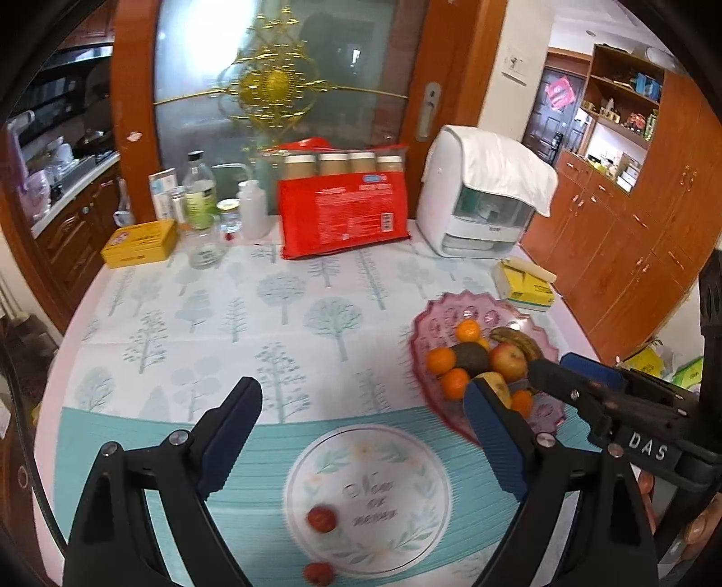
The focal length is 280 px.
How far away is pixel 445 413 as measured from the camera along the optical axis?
1.049 feet

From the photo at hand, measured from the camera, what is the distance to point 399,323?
467 mm

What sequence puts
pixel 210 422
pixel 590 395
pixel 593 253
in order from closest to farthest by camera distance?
pixel 210 422, pixel 590 395, pixel 593 253

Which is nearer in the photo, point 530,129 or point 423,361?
point 423,361

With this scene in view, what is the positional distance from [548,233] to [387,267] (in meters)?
1.99

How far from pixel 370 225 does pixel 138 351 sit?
500mm

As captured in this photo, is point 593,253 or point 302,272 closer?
point 302,272

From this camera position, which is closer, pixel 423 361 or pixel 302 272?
pixel 423 361

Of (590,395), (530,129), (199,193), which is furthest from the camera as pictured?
(530,129)

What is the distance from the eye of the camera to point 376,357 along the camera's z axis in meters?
0.41

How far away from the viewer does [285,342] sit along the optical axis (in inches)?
16.11

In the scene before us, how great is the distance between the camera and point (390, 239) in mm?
600

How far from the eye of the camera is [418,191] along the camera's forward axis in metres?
0.67

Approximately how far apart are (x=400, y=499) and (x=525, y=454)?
0.28m

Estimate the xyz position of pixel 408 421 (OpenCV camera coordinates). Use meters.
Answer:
(0.067, 0.155, 0.351)

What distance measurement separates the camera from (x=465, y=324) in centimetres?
41.2

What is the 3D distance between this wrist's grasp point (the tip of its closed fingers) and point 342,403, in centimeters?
24.6

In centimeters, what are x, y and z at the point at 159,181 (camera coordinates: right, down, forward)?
(-47.7, -29.8, 48.7)

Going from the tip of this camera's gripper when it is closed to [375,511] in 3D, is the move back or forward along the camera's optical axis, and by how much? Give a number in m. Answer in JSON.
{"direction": "forward", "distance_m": 0.131}

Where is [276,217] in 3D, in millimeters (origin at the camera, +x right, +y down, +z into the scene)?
(-206, -221, 644)

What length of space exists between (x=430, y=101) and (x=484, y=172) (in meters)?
0.25

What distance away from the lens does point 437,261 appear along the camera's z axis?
0.61 m

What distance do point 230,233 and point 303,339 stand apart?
0.33 m

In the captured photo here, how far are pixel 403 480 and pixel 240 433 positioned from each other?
0.28 meters

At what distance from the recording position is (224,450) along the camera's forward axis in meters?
0.08

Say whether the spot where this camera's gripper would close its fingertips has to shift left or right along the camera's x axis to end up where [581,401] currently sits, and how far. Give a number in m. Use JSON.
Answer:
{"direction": "right", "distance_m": 0.117}

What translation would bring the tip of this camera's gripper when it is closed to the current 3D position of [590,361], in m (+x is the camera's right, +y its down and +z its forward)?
(0.168, 0.005, 0.016)
